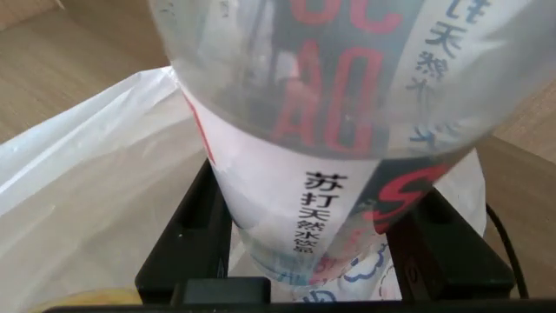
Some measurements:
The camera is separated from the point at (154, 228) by 23.9 cm.
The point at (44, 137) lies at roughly 18.2 cm from the camera.
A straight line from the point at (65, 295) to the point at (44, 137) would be 11.9 cm long.
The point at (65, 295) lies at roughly 21.0 cm from the camera.
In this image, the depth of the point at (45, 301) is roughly 20.7 cm.
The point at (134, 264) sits 22.5 cm from the camera.
